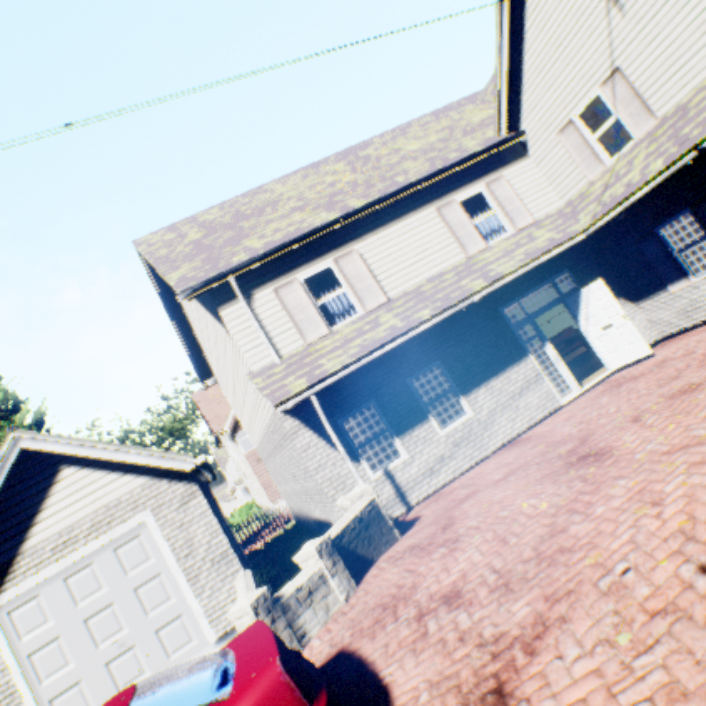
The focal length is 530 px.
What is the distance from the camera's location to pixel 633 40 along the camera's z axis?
11.8 metres

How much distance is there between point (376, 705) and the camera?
15.4 feet

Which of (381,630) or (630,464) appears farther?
(630,464)

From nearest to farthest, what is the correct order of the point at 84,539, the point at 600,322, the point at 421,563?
the point at 421,563 < the point at 84,539 < the point at 600,322

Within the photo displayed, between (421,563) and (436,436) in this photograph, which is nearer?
(421,563)

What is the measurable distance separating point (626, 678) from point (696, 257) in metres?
16.0

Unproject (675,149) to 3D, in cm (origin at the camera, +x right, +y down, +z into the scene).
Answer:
(646, -411, 1117)

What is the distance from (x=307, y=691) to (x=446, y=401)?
399 inches

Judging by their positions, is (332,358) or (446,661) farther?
(332,358)

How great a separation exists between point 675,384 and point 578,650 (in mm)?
7078

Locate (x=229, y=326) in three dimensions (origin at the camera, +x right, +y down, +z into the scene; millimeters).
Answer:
(-2952, -639, 12501)

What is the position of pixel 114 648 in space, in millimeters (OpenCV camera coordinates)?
(-4756, 5859, 10340)

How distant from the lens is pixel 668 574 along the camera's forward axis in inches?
157

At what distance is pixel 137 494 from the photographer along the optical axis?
11104 mm

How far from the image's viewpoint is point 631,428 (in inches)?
317

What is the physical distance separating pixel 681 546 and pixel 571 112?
41.5 feet

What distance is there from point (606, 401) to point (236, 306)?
8.47m

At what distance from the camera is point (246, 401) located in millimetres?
16644

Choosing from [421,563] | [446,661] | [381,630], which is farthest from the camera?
[421,563]

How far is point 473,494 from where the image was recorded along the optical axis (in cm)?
997

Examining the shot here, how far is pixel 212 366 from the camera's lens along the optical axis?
67.9 feet

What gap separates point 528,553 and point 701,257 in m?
14.2

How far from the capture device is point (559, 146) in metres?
14.7
